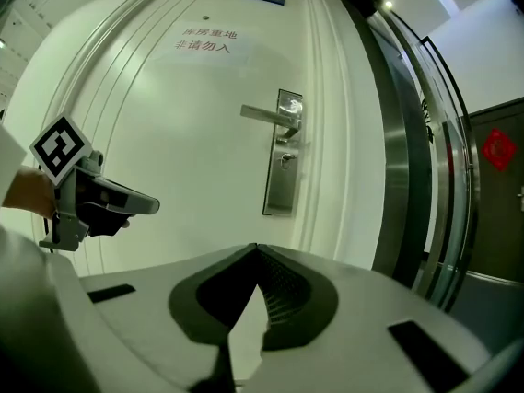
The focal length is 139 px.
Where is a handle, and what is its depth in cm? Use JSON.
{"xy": [273, 115], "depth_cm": 26.2}
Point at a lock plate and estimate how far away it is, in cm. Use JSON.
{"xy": [284, 164], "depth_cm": 32.4}
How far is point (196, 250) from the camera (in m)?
0.289
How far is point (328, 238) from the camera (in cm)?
29.2
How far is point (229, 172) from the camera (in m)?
0.315
